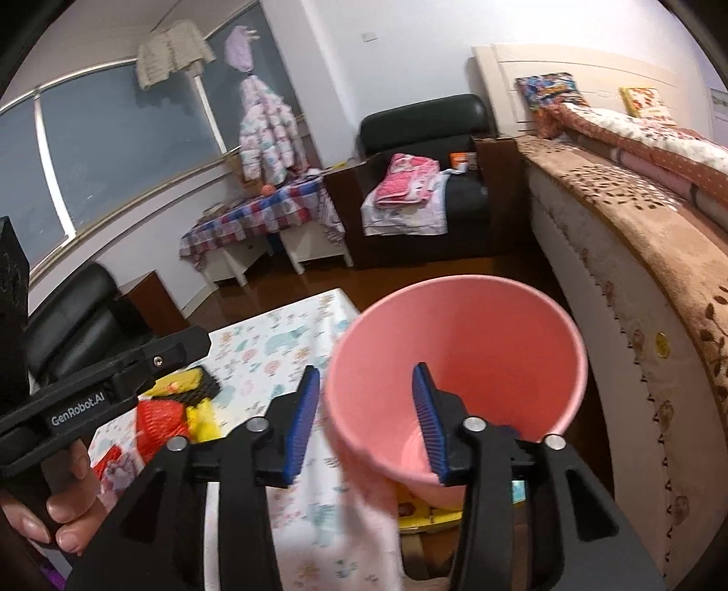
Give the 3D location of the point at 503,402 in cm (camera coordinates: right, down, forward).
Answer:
(18.8, 13.9, 33.0)

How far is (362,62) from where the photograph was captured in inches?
53.59

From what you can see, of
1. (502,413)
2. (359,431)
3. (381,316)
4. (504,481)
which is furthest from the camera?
(502,413)

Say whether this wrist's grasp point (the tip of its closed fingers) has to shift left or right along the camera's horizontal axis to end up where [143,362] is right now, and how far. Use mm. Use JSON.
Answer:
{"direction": "left", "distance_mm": 109}

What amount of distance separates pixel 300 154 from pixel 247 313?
1059 mm

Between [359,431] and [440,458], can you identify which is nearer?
[440,458]

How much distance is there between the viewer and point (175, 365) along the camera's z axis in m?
0.12

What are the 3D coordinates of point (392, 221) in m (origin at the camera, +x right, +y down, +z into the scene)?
(0.120, -0.347, 1.202)

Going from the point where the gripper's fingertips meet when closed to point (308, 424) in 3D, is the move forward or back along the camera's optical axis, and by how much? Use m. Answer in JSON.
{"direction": "back", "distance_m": 0.035}

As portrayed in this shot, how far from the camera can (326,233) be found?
1415 mm

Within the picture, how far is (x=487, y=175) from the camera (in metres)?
1.00

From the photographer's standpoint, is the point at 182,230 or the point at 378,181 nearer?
the point at 378,181

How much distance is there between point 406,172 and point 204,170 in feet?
5.79

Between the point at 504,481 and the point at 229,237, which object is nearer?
the point at 504,481

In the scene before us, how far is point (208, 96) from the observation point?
1.75m

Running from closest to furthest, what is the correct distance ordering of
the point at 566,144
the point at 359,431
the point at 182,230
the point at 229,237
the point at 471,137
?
the point at 359,431
the point at 566,144
the point at 471,137
the point at 229,237
the point at 182,230

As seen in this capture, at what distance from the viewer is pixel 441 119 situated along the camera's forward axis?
4.367 ft

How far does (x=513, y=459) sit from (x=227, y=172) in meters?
2.76

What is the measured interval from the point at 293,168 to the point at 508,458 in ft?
6.19

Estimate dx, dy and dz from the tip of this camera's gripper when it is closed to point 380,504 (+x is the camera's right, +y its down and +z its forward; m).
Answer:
(0.010, 0.125, 0.048)

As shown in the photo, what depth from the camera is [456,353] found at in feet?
1.13

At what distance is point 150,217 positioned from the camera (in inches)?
58.80

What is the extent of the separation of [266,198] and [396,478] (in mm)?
1553

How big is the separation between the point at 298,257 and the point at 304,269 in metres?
0.11

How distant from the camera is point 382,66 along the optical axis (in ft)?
4.43

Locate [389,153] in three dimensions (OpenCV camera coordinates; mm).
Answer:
(139, -862, 1491)

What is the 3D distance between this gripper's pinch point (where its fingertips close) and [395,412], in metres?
0.23
